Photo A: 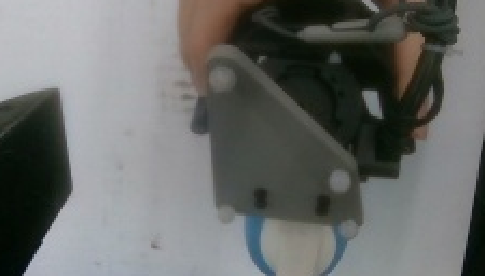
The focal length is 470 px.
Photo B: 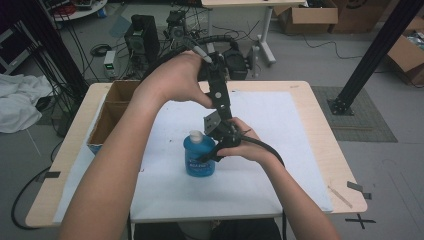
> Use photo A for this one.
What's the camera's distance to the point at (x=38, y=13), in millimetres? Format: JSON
{"value_mm": 391}
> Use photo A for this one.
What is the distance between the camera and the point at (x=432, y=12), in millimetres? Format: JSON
{"value_mm": 139}
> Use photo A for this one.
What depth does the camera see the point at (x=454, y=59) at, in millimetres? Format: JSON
{"value_mm": 364}
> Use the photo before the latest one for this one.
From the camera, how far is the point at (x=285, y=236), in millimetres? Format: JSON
{"value_mm": 210}
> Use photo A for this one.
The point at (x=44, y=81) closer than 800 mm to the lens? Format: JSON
{"value": true}
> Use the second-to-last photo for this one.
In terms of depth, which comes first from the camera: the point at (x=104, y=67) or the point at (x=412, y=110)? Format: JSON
{"value": "point at (x=412, y=110)"}
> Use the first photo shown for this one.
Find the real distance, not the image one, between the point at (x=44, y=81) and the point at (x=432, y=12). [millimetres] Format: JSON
{"value_mm": 351}
